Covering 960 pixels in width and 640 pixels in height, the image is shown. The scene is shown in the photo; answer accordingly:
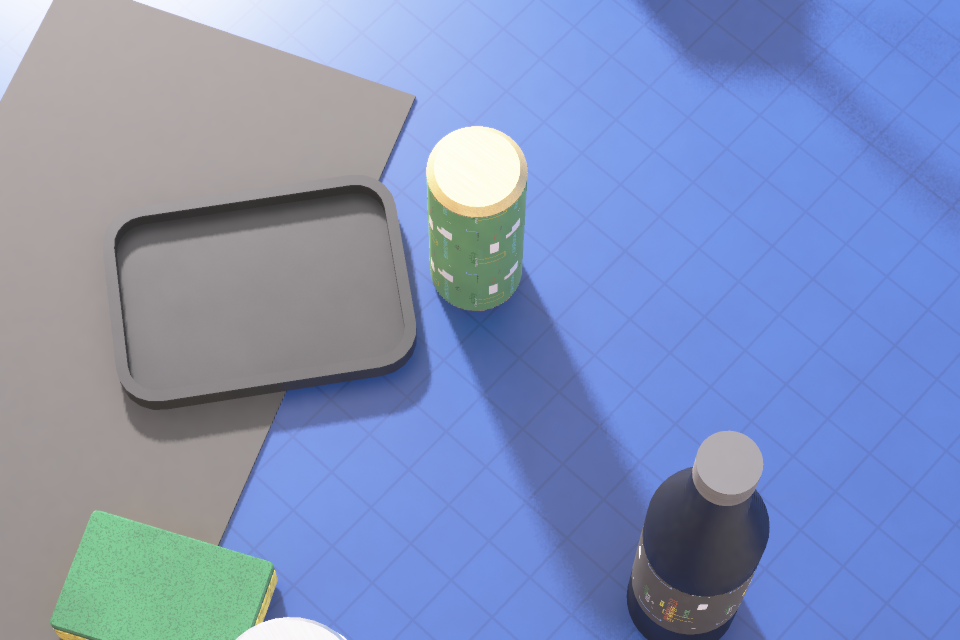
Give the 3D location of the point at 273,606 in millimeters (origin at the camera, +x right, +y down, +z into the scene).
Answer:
(-112, 156, 1166)

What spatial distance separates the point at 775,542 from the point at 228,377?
12.56 inches

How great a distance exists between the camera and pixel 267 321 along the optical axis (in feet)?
4.016

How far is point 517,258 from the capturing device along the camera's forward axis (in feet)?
3.912

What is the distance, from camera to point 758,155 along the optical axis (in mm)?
1272

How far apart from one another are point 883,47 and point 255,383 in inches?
17.06

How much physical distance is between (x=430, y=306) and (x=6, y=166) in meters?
0.265

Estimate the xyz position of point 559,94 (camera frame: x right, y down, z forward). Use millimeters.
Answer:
(48, -135, 1287)

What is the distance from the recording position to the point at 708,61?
1.297m

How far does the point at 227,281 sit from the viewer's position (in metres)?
1.233

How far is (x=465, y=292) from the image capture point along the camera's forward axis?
1.206m

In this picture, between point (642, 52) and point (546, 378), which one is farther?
point (642, 52)

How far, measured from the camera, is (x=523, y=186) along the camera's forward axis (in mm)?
1119

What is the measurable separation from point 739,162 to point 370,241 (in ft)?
0.735

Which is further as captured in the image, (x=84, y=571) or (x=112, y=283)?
(x=112, y=283)

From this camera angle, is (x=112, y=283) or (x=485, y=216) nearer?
(x=485, y=216)

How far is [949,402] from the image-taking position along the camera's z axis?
1.213 m
